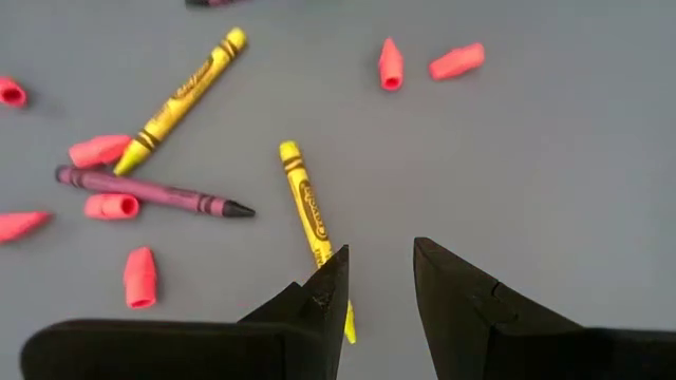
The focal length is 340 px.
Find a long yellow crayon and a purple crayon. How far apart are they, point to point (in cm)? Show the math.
Long yellow crayon: pixel (161, 125), depth ≈ 16.0 cm
Purple crayon: pixel (97, 181), depth ≈ 15.2 cm
Gap across the image ≈ 3.6 cm
Depth gap = 16.0 − 15.2 = 0.8 cm
Total distance = √(gap across the image² + depth gap²) = √(3.6² + 0.8²) = 3.7 cm
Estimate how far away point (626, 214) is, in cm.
16.1
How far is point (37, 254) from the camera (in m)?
0.151
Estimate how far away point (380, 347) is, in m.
0.144
